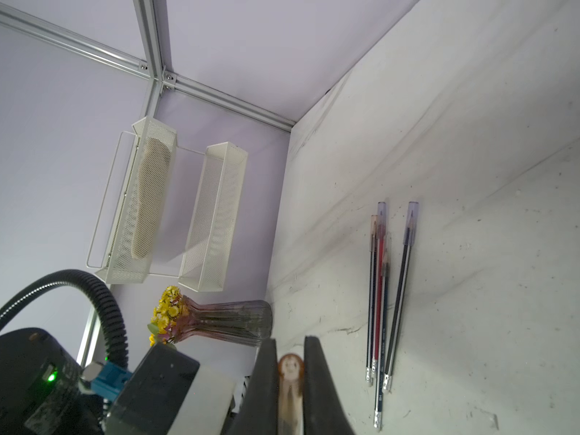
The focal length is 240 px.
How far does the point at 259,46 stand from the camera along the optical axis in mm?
522

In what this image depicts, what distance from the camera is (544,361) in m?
0.167

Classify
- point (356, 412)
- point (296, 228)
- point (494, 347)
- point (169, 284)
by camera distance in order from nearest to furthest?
point (494, 347) < point (356, 412) < point (296, 228) < point (169, 284)

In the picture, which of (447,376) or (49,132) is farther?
(49,132)

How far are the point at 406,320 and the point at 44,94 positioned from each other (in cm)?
85.8

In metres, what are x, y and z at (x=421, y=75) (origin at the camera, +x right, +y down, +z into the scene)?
(0.168, -0.171, 0.311)

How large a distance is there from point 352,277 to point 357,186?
13.4 centimetres

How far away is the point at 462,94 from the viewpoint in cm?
25.5

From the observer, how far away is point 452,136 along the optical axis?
0.256 meters

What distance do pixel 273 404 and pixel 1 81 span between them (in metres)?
0.872

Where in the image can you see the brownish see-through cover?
(290, 373)

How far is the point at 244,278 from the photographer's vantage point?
71.8 cm

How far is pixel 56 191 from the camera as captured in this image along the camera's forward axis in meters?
0.564

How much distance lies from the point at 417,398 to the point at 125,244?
1.770 ft

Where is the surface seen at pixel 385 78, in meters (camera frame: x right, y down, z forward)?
(0.148, -0.201, 0.376)

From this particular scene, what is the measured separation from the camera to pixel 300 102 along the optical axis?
68.9 centimetres

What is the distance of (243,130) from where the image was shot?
74.9 centimetres

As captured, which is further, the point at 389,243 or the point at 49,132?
the point at 49,132
